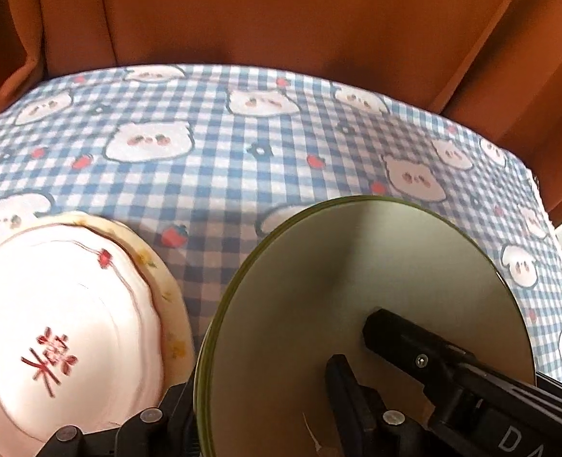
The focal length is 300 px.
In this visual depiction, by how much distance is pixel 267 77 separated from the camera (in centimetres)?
43.7

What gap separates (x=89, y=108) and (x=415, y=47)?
50.5 centimetres

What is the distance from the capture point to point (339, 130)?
392mm

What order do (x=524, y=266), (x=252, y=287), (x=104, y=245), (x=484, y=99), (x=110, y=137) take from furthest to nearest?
(x=484, y=99) > (x=524, y=266) > (x=110, y=137) > (x=104, y=245) > (x=252, y=287)

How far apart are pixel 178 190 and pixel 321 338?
8.22 inches

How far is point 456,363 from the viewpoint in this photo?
78 mm

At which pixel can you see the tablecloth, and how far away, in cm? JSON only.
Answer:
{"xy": [221, 157], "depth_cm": 30.7}

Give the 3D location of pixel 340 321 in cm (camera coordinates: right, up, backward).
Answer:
(2.6, -3.9, -12.0)

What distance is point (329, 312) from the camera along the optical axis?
11.8cm

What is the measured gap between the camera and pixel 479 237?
34.9 cm

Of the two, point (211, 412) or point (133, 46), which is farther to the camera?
point (133, 46)

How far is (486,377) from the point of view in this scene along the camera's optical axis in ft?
0.195

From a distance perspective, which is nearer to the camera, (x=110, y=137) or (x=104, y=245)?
(x=104, y=245)

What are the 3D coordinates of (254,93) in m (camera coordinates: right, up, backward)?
(-0.037, 0.198, -0.400)

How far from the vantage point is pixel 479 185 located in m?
0.432

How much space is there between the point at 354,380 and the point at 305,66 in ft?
1.616

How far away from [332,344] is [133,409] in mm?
108

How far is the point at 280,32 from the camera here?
0.395 m
